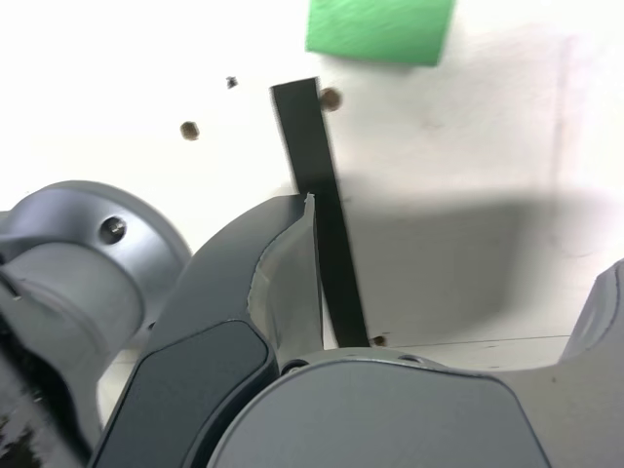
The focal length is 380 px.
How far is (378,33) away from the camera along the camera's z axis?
107 millimetres

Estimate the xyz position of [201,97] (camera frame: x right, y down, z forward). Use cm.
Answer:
(-4.6, -5.9, 16.2)

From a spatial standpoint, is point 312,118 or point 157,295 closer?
point 312,118

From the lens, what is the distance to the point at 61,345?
0.471ft

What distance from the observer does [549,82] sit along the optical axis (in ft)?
0.47

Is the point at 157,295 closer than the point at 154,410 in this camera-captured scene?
No

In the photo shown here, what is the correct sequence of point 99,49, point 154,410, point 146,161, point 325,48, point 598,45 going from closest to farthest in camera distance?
point 154,410
point 325,48
point 598,45
point 99,49
point 146,161

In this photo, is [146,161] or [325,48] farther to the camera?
[146,161]

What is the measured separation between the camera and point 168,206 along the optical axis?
0.19 m

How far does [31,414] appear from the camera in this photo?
132mm

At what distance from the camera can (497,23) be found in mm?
136

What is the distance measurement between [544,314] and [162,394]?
0.648ft

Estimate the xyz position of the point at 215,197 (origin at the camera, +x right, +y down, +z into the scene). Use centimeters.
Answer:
(-4.5, -1.8, 18.4)

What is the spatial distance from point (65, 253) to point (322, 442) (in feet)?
0.55

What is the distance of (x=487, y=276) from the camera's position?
188mm

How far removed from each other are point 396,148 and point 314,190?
0.134ft

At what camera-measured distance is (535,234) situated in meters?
0.17

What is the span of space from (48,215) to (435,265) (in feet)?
0.62

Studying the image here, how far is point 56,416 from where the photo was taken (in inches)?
5.61

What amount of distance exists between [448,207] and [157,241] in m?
0.14

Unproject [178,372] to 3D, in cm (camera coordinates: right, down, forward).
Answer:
(-2.3, 2.5, 6.7)

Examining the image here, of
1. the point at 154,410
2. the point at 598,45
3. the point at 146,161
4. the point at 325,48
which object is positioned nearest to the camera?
the point at 154,410

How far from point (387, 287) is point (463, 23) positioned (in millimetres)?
122
